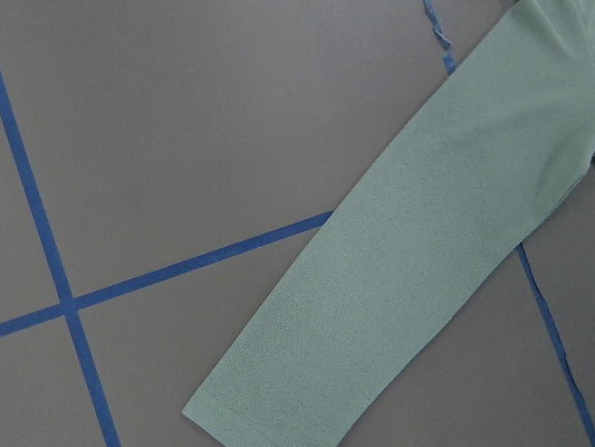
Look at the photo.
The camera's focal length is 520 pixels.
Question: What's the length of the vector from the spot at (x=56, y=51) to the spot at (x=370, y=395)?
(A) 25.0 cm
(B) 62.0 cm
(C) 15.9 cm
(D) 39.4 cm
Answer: D

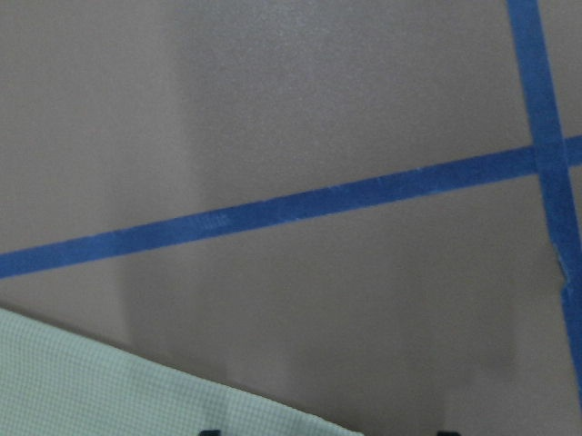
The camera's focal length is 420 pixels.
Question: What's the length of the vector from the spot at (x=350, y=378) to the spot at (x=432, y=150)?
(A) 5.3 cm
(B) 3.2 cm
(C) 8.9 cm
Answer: C

